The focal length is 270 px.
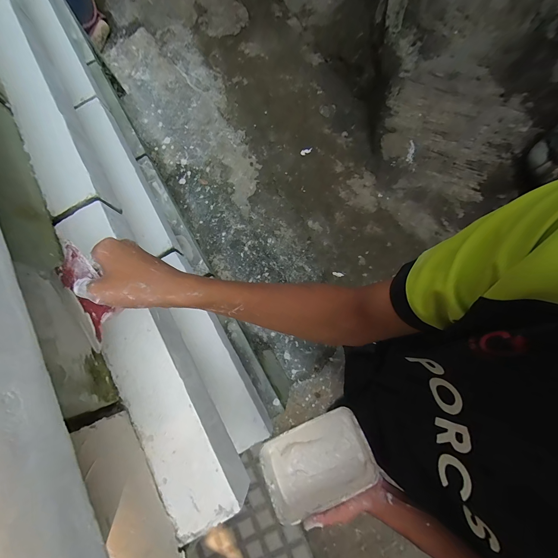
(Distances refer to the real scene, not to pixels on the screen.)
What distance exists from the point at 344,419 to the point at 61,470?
39.7cm

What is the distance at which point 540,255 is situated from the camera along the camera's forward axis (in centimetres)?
18.7

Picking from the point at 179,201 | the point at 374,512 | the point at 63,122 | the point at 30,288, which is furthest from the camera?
the point at 179,201

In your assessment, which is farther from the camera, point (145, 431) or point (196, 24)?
point (196, 24)

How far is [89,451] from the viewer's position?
300 millimetres

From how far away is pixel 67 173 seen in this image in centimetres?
48.7

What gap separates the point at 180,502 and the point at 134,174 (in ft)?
2.684

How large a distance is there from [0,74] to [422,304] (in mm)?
875

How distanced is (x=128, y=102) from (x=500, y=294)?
2.292 m

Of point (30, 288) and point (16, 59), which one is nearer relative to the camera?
point (30, 288)

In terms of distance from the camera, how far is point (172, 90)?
1813mm

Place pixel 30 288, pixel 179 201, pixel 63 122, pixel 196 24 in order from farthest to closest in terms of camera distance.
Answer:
pixel 196 24
pixel 179 201
pixel 63 122
pixel 30 288

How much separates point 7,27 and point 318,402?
1.640 m

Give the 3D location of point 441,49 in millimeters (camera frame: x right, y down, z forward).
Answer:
(836, -1183, 1381)

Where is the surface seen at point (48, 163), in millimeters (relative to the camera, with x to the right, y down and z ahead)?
(-424, -213, 493)

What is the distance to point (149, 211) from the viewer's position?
2.528 ft

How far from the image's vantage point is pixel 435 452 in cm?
32.5

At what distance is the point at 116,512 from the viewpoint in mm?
294

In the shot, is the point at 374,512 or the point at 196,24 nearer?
the point at 374,512

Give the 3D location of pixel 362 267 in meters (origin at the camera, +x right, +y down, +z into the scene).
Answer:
(0.482, -0.066, 1.549)

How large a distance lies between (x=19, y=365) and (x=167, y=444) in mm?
257

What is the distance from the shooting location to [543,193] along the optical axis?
20.6cm

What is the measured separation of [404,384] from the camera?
380mm
